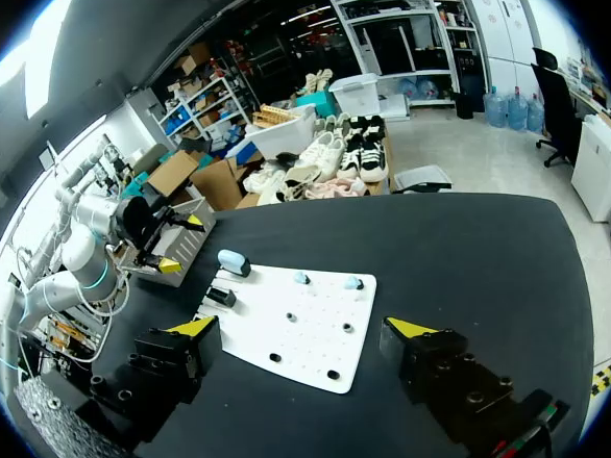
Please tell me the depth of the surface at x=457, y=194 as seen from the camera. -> about 12.8 inches
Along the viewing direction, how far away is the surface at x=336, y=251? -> about 13.7 inches
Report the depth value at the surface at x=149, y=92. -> about 137.9 inches
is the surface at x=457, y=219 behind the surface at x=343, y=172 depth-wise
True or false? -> false
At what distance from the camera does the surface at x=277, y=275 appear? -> about 13.7 inches
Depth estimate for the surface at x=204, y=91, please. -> about 115.2 inches
